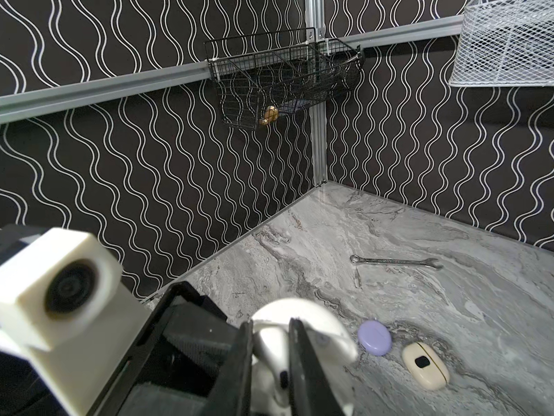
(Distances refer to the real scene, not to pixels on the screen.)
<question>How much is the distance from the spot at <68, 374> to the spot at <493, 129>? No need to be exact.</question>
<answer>approximately 28 in</answer>
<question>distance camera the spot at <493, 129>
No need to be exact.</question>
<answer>approximately 20 in</answer>
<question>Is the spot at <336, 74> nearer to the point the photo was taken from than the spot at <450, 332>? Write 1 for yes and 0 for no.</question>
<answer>0</answer>
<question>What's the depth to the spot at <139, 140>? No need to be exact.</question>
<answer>approximately 18 in</answer>
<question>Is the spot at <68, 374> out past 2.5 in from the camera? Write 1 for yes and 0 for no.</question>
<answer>1</answer>
